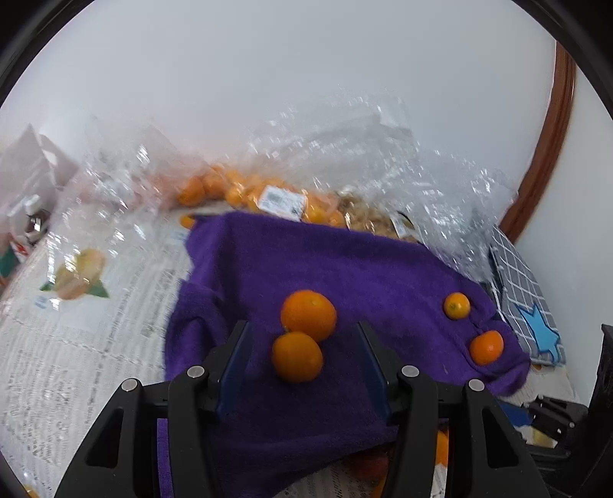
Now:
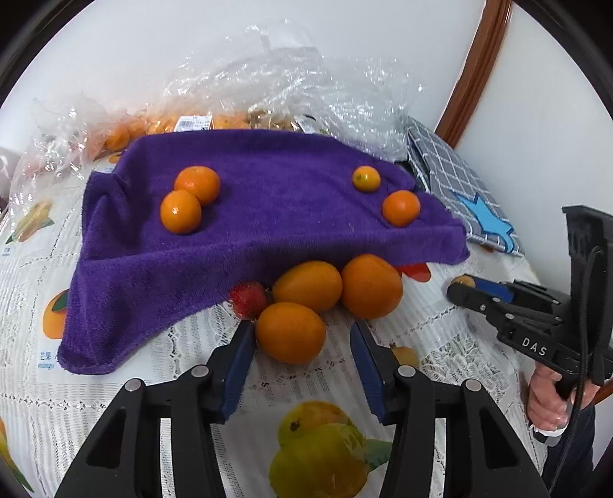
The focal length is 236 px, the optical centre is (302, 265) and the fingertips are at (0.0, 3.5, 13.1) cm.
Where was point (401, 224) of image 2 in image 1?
[484, 363]
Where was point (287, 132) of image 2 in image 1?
[387, 238]
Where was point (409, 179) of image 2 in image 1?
[491, 306]
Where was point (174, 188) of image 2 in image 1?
[284, 320]
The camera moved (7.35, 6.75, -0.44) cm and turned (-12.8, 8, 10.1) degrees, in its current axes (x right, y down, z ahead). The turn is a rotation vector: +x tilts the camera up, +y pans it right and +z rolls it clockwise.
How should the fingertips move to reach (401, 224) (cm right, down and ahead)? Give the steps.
In image 1: (484, 363)
Lens distortion: too large to triangulate
Estimated depth ≈ 21.8 cm
Right of the camera ≈ 9.8 cm
Down from the camera ≈ -4.1 cm
Offset = (right, down, depth) - fingertips = (9.8, -4.1, 21.8) - (0.0, 3.5, 13.1) = (9.8, -7.6, 8.7) cm
Would the fingertips close on that exact spot? no
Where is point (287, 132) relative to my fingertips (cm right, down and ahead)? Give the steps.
In image 1: (387, 238)
Lens distortion: too large to triangulate
Estimated depth ≈ 27.5 cm
Right of the camera ≈ -2.0 cm
Down from the camera ≈ -17.5 cm
Offset = (right, down, depth) - fingertips = (-2.0, -17.5, 27.5) - (0.0, 3.5, 13.1) = (-2.0, -21.0, 14.4) cm
Would the fingertips close on that exact spot? no
